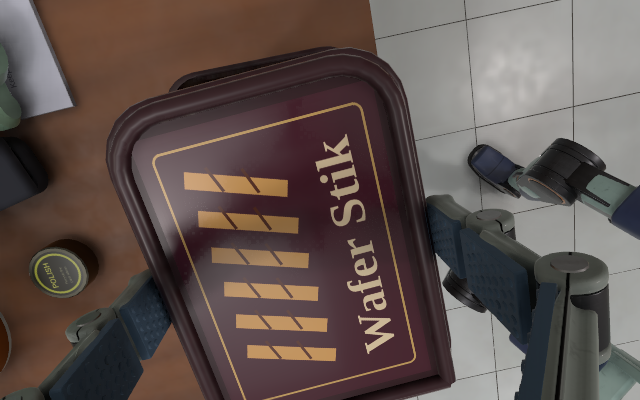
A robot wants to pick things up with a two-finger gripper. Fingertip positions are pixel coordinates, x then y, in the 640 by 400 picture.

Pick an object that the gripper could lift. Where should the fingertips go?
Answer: [[38, 237], [97, 292]]

